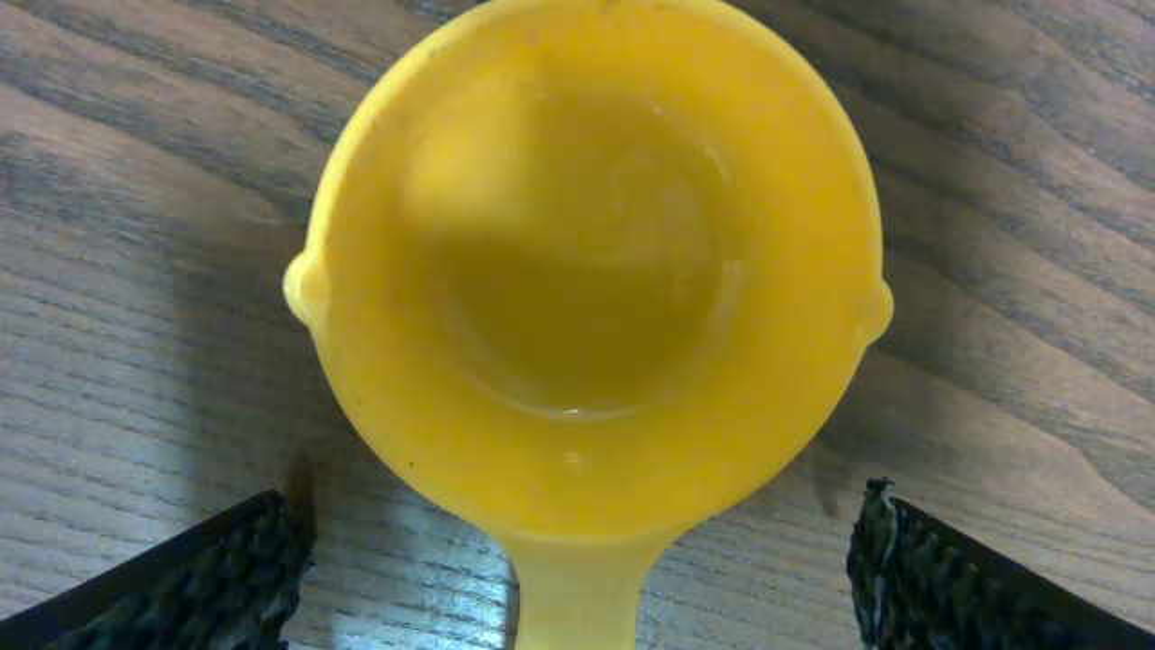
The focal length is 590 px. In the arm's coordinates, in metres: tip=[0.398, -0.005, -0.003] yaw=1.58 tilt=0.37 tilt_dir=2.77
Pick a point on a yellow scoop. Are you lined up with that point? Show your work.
Yellow scoop: at (587, 271)
Spot straight below the gripper: (576, 533)
Error right in the image ≈ 0.002 m
Error up in the image ≈ 0.042 m
Image right, in the arm's axes = (cos(yaw), sin(yaw)) = (cos(1.58), sin(1.58)) = (-0.009, 1.000)
Image up, in the arm's axes = (-sin(yaw), cos(yaw)) = (-1.000, -0.009)
Move = error right · image right + error up · image up = 0.002 · (-0.009, 1.000) + 0.042 · (-1.000, -0.009) = (-0.042, 0.002) m
New position = tip + move = (0.398, -0.005) + (-0.042, 0.002) = (0.356, -0.003) m
Distance to move = √((-0.042)² + 0.002²) = 0.042 m
Lined up (within 0.02 m)? 0.042 ≥ 0.02, so no
